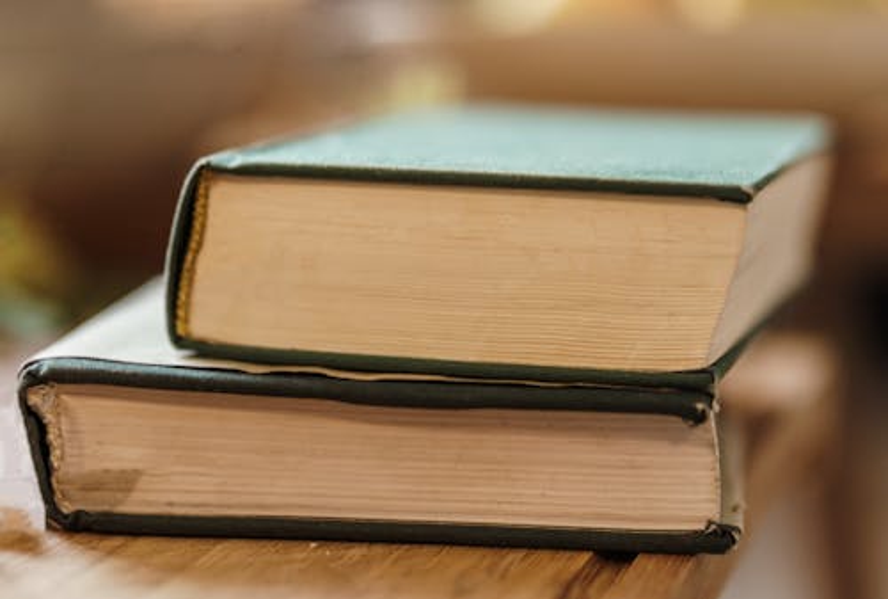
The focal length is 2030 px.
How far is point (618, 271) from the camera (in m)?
0.42
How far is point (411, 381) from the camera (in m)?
0.42
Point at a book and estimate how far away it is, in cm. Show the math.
Pixel: (361, 448)
Endpoints: (25, 416), (734, 486)
Apparent span = sqrt((734 - 25)**2 + (486 - 416)**2) = 712 px
True span ~ 15.1 cm
Depth = focal length * true span / apparent span = 2030 * 15.1 / 712 = 43.1 cm
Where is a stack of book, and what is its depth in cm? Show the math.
Pixel: (439, 333)
Endpoints: (27, 425), (808, 247)
Apparent span = sqrt((808 - 27)**2 + (425 - 247)**2) = 801 px
True span ~ 17.0 cm
Depth = focal length * true span / apparent span = 2030 * 17.0 / 801 = 43.1 cm
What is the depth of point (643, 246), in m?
0.42
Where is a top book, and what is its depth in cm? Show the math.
Pixel: (498, 244)
Endpoints: (167, 265), (812, 223)
Apparent span = sqrt((812 - 167)**2 + (265 - 223)**2) = 646 px
True span ~ 13.7 cm
Depth = focal length * true span / apparent span = 2030 * 13.7 / 646 = 43.1 cm
